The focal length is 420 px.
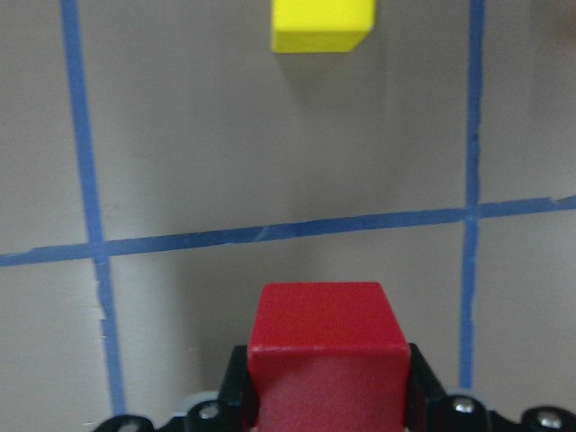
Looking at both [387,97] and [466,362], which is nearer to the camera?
[387,97]

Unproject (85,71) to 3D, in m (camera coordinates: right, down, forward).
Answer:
(-0.121, -0.086, 0.246)

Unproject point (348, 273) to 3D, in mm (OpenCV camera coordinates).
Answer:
(39, 37, 275)

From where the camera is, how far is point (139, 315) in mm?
271

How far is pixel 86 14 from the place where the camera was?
24.1 cm

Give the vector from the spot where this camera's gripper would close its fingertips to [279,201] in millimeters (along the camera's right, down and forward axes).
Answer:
(-19, -68, 105)

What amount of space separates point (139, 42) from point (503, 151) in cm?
23.6

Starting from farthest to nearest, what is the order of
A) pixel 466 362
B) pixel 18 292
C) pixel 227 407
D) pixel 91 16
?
pixel 466 362
pixel 18 292
pixel 91 16
pixel 227 407

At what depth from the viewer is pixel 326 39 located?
22.2 cm

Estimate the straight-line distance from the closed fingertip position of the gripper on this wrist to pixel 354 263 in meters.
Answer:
0.12

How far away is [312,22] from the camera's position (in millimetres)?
205

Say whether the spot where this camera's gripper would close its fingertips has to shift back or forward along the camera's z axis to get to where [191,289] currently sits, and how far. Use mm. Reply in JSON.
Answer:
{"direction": "forward", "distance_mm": 110}

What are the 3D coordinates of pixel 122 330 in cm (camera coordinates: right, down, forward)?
(-10.9, 7.4, 27.2)

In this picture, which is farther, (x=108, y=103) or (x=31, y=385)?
(x=31, y=385)

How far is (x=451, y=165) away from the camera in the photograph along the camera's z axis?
269 mm

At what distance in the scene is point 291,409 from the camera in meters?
0.11

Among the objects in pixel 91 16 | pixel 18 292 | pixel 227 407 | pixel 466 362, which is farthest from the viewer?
pixel 466 362

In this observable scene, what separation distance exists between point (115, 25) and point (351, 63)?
14.1cm

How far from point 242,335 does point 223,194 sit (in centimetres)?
9.4

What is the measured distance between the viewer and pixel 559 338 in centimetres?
29.4

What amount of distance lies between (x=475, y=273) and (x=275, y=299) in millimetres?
180

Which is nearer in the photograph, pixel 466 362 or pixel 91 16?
pixel 91 16

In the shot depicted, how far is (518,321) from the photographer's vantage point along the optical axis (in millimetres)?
289

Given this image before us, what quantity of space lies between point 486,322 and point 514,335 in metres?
0.02

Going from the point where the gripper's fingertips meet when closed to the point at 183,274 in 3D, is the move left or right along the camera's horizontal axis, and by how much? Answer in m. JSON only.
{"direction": "left", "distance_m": 0.081}

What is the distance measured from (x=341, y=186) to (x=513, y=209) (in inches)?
4.58

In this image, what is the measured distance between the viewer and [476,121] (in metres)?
0.27
